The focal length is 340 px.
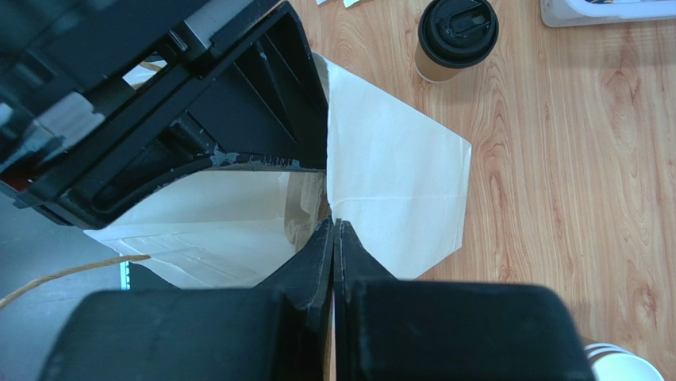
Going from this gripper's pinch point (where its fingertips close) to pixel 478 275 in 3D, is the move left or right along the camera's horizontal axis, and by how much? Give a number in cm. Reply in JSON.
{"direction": "right", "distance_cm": 19.9}

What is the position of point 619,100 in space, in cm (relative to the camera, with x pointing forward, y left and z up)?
(47.9, -40.3, 12.4)

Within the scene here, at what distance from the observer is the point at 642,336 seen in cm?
46.4

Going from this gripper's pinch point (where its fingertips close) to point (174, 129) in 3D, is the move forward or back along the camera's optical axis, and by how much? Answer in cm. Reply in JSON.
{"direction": "back", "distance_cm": 5.0}

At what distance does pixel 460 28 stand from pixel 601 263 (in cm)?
37.4

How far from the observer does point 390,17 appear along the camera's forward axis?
486 millimetres

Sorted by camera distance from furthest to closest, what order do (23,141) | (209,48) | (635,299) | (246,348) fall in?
(635,299), (209,48), (23,141), (246,348)

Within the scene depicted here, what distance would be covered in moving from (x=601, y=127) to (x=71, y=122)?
598 millimetres

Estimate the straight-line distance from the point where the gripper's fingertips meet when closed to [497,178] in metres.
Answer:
0.400

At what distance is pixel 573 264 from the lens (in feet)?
1.540

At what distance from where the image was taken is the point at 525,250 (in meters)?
0.471

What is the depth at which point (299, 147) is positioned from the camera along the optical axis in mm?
150

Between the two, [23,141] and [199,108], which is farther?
[199,108]

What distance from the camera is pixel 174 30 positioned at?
0.087m

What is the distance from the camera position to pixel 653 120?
1.566ft

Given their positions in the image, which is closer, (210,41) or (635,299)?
(210,41)

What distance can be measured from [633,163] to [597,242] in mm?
123

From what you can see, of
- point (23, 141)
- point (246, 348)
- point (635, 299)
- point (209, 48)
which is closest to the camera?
point (246, 348)

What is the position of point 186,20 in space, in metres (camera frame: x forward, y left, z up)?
(0.087, 0.038, 0.043)

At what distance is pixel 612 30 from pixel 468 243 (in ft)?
1.206

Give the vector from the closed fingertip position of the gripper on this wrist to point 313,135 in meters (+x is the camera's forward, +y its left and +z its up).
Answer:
(0.008, 0.009, 0.042)

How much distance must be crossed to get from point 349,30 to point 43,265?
541mm

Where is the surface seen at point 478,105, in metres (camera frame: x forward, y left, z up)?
(0.480, -0.203, 0.117)

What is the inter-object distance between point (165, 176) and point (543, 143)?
1.693 ft

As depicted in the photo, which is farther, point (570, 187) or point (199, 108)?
point (570, 187)

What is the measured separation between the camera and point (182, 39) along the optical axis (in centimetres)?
8.9

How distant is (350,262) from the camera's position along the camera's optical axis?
9.6cm
